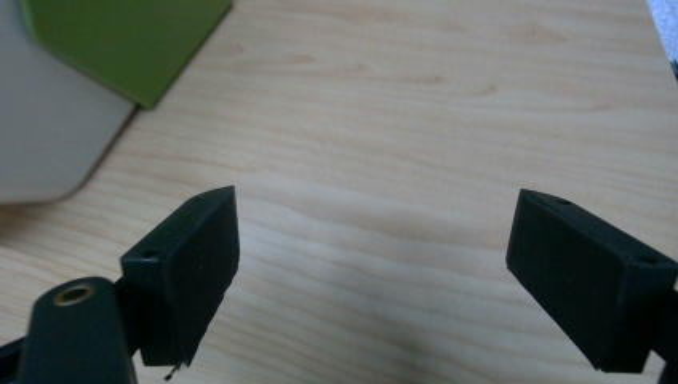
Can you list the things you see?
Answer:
I see my two dark gripper fingers, a green object and a pale grey object on a light wood-grain surface.
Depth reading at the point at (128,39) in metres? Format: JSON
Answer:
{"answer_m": 0.178}
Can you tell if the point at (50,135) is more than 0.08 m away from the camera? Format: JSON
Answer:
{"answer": true}
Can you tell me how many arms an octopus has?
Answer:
Eight arms.
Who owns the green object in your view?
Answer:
I can't tell from the photo.
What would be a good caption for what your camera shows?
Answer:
An open gripper hovers over a bare patch of wood-grain surface, with green and grey objects in the corner.
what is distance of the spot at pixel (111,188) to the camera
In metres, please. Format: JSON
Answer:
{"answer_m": 0.178}
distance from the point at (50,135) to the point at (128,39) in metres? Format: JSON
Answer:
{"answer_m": 0.062}
